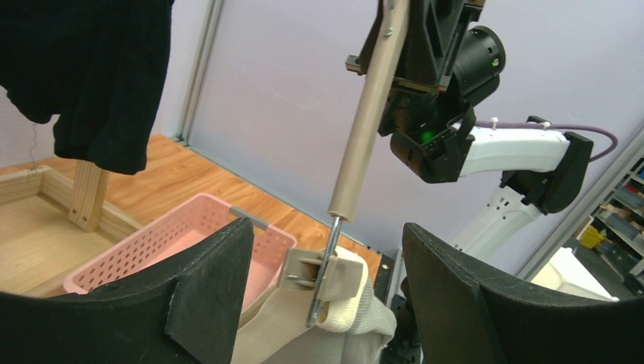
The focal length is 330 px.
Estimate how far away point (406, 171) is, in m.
0.85
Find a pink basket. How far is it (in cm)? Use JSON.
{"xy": [202, 215], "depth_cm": 63.2}
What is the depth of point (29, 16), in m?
0.31
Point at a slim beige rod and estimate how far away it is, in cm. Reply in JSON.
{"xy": [387, 48], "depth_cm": 16.4}
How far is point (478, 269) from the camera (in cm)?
9.0
